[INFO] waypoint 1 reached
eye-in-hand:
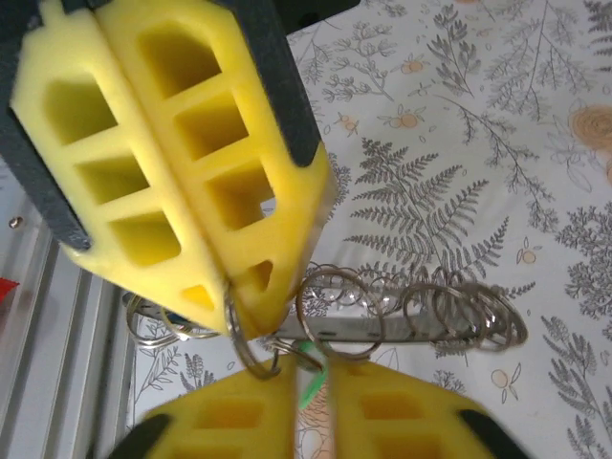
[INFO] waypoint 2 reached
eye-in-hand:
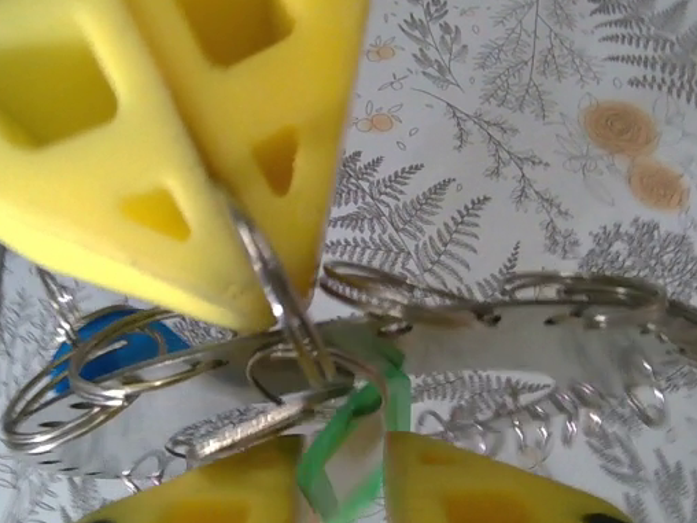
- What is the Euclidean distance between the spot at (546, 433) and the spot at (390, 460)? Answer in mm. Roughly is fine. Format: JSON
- {"estimate_mm": 152}
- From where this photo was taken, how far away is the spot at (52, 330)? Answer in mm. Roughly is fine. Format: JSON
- {"estimate_mm": 229}
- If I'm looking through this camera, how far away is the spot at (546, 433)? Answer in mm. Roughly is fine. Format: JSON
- {"estimate_mm": 210}
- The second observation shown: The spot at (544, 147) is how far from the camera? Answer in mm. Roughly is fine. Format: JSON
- {"estimate_mm": 285}
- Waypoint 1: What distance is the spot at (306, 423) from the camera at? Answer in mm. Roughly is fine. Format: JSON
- {"estimate_mm": 195}
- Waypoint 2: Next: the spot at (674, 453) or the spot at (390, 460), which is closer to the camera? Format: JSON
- {"estimate": "spot at (390, 460)"}
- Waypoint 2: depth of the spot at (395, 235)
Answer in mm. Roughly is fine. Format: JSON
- {"estimate_mm": 256}
